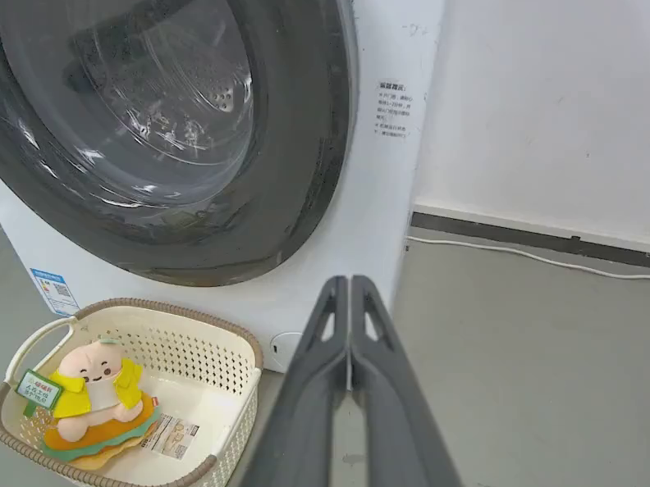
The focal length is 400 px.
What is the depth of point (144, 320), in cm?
60.5
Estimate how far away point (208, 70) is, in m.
0.419
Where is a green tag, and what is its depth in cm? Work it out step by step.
Position in the image: (36, 388)
Edge pixels: (17, 387), (53, 406)
Size in the image = √((53 − 17)² + (406 − 387)²) = 41 px
Actual size ≈ 5.0 cm
Depth = focal length × actual size ÷ size in the image = 400 × 5.0 ÷ 41 = 48.8 cm
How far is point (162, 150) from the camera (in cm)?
49.8
